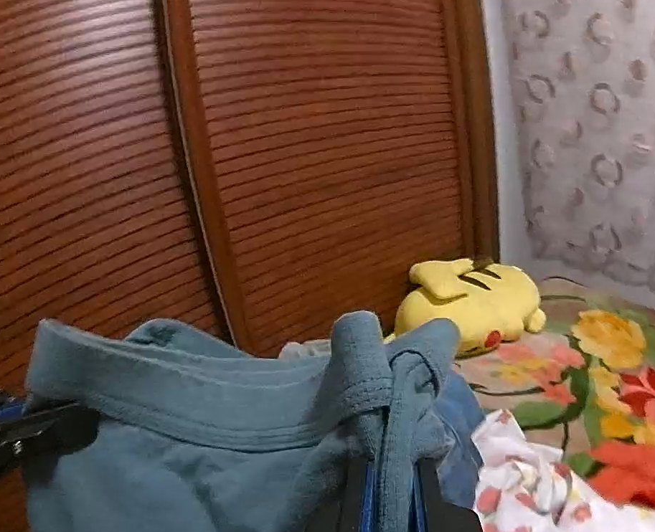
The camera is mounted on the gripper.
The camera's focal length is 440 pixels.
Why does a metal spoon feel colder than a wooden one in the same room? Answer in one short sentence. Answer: Metal conducts heat away from your hand faster than wood does.
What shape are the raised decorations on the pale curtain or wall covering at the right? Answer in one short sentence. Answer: They are round, ring-like circles.
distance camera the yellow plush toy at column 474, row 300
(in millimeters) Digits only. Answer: 960
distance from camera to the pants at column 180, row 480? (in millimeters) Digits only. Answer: 159
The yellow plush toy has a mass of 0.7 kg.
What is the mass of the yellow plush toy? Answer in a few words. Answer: 0.7 kg
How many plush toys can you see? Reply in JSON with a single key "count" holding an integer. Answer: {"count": 1}
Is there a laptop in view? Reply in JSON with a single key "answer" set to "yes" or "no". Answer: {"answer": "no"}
